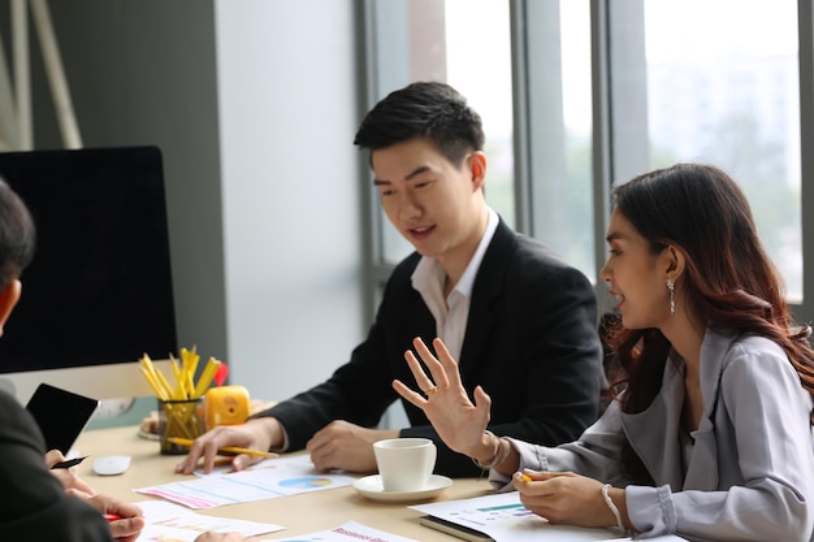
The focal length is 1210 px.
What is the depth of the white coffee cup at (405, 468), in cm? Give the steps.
Endpoints: (374, 454), (436, 454)
True size ≈ 10.1 cm
Size in pixels = 436 − 374 = 62 px
Depth = focal length × true size ÷ size in pixels = 1210 × 10.1 ÷ 62 = 197.1 cm
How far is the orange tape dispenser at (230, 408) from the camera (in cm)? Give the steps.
Endpoints: (203, 408), (251, 408)
True size ≈ 9.9 cm
Size in pixels = 251 − 203 = 48 px
Depth = focal length × true size ÷ size in pixels = 1210 × 9.9 ÷ 48 = 249.6 cm
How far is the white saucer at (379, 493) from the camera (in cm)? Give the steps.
Endpoints: (352, 485), (451, 485)
True size ≈ 16.0 cm
Size in pixels = 451 − 352 = 99 px
Depth = focal length × true size ÷ size in pixels = 1210 × 16.0 ÷ 99 = 195.6 cm
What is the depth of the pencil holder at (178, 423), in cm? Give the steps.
Endpoints: (181, 400), (181, 455)
True size ≈ 11.0 cm
Size in pixels = 455 − 400 = 55 px
Depth = focal length × true size ÷ size in pixels = 1210 × 11.0 ÷ 55 = 242.0 cm
